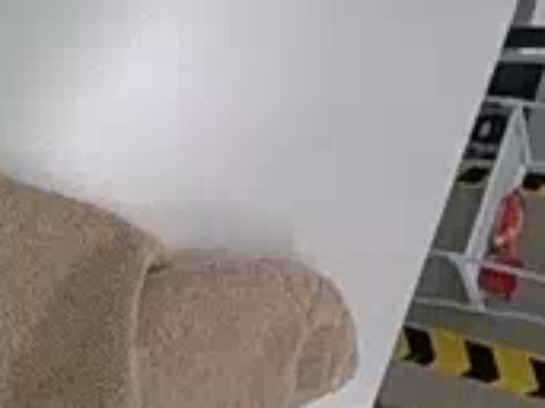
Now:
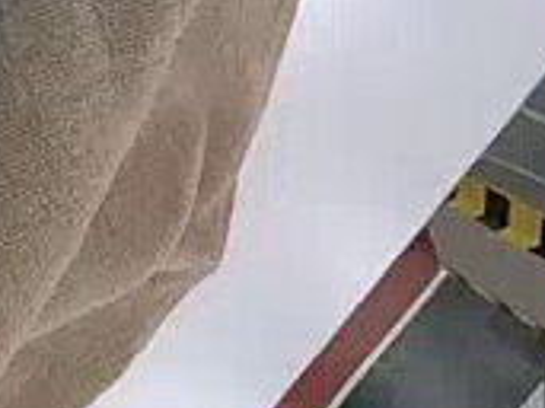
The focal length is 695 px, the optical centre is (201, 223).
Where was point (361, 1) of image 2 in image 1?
hidden
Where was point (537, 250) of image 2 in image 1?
[470, 373]
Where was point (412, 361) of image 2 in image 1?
out of view
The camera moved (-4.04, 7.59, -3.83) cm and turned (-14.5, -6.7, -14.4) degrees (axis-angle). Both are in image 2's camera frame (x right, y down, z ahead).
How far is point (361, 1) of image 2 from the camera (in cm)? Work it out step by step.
Match in image 1: hidden, so can't triangulate
Estimated depth ≈ 38.3 cm
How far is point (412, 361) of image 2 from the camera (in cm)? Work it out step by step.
Match in image 1: out of view, so can't triangulate
Estimated depth ≈ 347.5 cm
